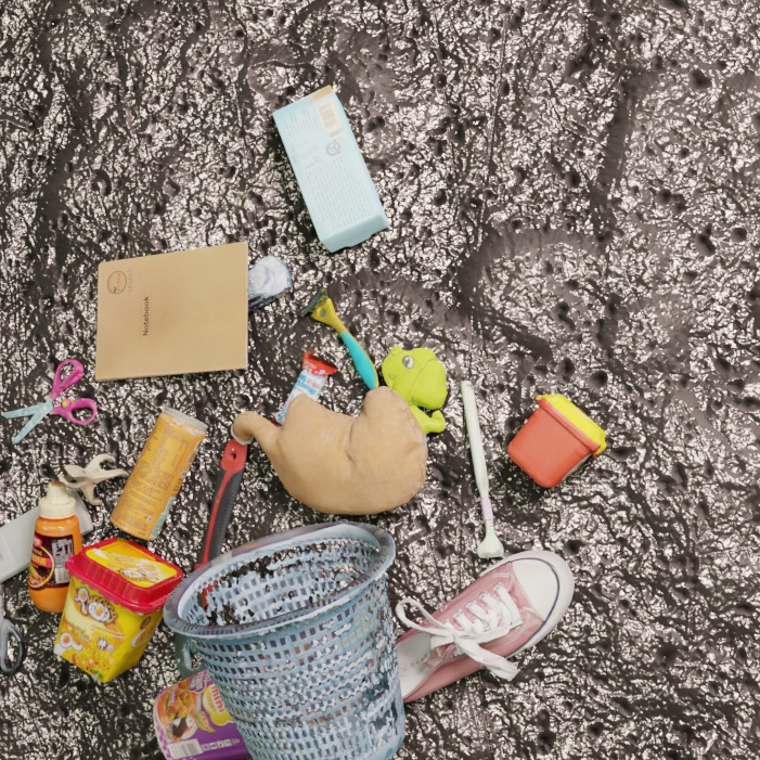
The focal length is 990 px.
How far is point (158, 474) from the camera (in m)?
1.104
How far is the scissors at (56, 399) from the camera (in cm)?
121.2
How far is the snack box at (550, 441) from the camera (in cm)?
100.4
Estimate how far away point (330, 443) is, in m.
1.024
